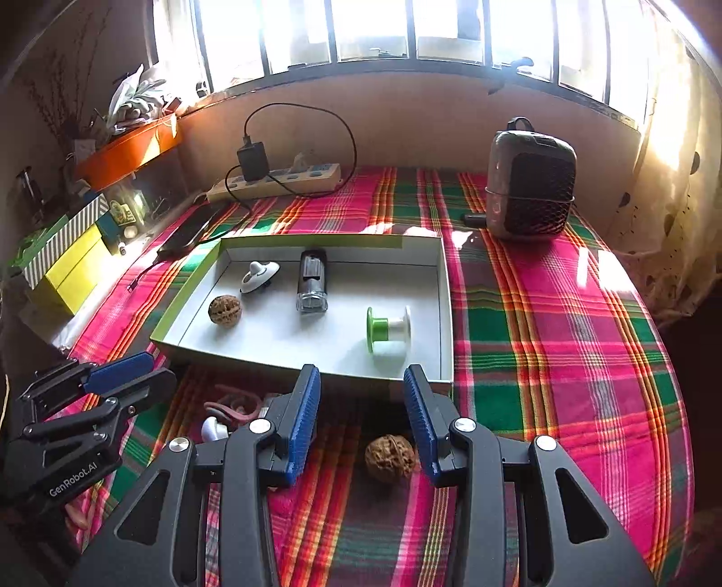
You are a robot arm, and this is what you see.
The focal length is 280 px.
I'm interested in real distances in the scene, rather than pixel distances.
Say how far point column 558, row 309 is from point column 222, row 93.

Point column 558, row 309 and point column 222, row 93 are 68.3 centimetres apart.

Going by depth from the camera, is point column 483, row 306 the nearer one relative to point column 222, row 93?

Yes

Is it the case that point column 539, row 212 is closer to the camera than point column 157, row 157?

Yes

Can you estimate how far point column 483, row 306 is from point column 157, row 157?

Measured in 3D, the distance from point column 157, row 157 to point column 483, row 306 is 64.4 centimetres.

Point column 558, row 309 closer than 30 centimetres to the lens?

Yes

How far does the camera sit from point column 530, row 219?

The distance between the lens and point column 530, row 219 is 26.1 centimetres.

